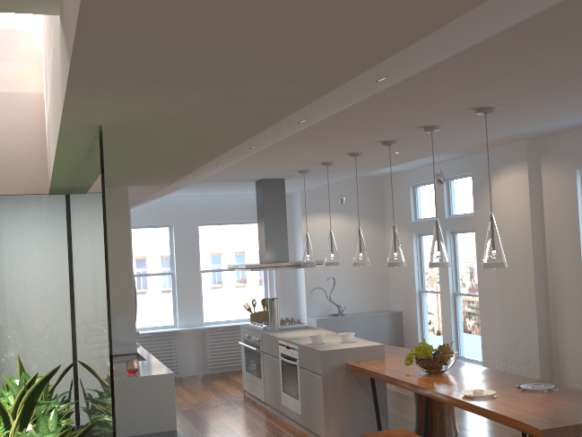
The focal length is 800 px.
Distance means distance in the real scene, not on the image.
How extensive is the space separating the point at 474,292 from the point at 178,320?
4241 millimetres

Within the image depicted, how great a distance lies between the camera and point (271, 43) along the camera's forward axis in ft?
6.91

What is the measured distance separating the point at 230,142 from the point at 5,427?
7.08 ft

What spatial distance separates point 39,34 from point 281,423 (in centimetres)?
423

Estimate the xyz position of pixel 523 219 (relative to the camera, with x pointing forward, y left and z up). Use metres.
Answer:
(8.13, -2.41, -0.01)

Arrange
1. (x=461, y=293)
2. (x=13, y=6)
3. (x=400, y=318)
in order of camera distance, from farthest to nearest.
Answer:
(x=400, y=318) → (x=461, y=293) → (x=13, y=6)

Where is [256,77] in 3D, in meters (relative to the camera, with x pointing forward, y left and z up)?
(2.51, 0.11, 0.44)

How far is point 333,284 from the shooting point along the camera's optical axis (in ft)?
37.7

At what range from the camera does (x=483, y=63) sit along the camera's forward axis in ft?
11.8

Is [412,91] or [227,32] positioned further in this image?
[412,91]

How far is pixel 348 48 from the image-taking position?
2.18 metres

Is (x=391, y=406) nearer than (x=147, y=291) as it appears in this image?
Yes

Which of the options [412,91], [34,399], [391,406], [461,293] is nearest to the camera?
[412,91]

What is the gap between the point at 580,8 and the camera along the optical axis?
2.78m

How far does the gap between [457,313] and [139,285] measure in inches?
175

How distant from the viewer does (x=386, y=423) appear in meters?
6.97

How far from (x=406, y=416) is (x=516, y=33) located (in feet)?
17.7

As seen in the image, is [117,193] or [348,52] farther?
[117,193]

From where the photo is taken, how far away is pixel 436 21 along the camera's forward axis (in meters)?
1.95

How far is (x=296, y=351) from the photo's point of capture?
7486mm

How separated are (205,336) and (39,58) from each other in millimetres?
5526

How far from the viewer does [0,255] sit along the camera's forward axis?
6.53m

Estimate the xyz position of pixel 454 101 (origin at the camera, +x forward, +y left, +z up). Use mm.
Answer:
(4584, -950, 679)
